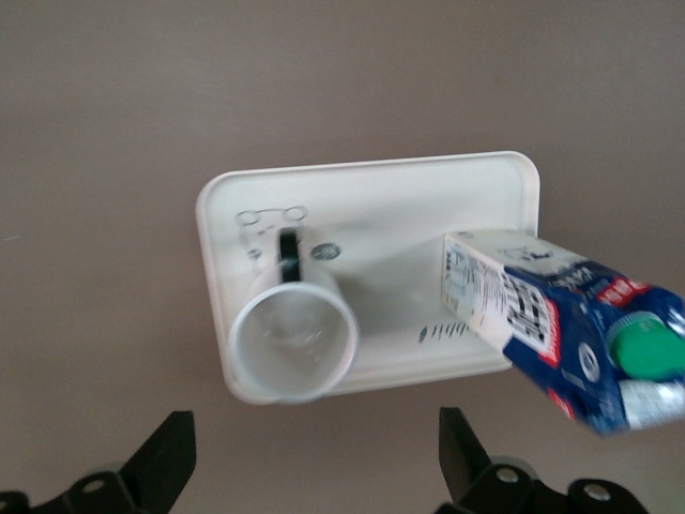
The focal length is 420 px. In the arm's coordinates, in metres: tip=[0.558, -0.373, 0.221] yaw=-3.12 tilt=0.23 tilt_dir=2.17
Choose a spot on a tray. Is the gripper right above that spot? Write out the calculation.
Tray: at (374, 209)
Spot straight below the gripper: (304, 285)
Gap right in the picture ≈ 0.066 m
Gap up in the picture ≈ 0.046 m
Picture right, in the arm's axes = (cos(yaw), sin(yaw)) = (cos(-3.12), sin(-3.12)) = (-1.000, -0.022)
Picture up, in the arm's axes = (-sin(yaw), cos(yaw)) = (0.022, -1.000)
Move = gap right × picture right + gap up × picture up = 0.066 × (-1.000, -0.022) + 0.046 × (0.022, -1.000) = (-0.065, -0.047) m
Goal = tip + move = (0.558, -0.373) + (-0.065, -0.047) = (0.493, -0.420) m
Distance to move = √((-0.065)² + (-0.047)²) = 0.080 m
Lined up (within 0.02 m)? 0.080 ≥ 0.02, so no
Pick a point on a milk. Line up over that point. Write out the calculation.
Milk: at (557, 321)
Spot straight below the gripper: (304, 285)
Gap right in the picture ≈ 0.151 m
Gap up in the picture ≈ -0.003 m
Picture right, in the arm's axes = (cos(yaw), sin(yaw)) = (cos(-3.12), sin(-3.12)) = (-1.000, -0.022)
Picture up, in the arm's axes = (-sin(yaw), cos(yaw)) = (0.022, -1.000)
Move = gap right × picture right + gap up × picture up = 0.151 × (-1.000, -0.022) + (-0.003) × (0.022, -1.000) = (-0.151, 0.000) m
Goal = tip + move = (0.558, -0.373) + (-0.151, 0.000) = (0.407, -0.373) m
Distance to move = √((-0.151)² + 0.000²) = 0.151 m
Lined up before moving (within 0.02 m)? 0.151 ≥ 0.02, so no
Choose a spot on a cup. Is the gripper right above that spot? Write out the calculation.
Cup: at (294, 341)
Spot straight below the gripper: (304, 285)
Gap right in the picture ≈ -0.011 m
Gap up in the picture ≈ -0.077 m
Picture right, in the arm's axes = (cos(yaw), sin(yaw)) = (cos(-3.12), sin(-3.12)) = (-1.000, -0.022)
Picture up, in the arm's axes = (-sin(yaw), cos(yaw)) = (0.022, -1.000)
Move = gap right × picture right + gap up × picture up = -0.011 × (-1.000, -0.022) + (-0.077) × (0.022, -1.000) = (0.009, 0.077) m
Goal = tip + move = (0.558, -0.373) + (0.009, 0.077) = (0.567, -0.296) m
Distance to move = √(0.009² + 0.077²) = 0.078 m
Lined up (within 0.02 m)? 0.078 ≥ 0.02, so no
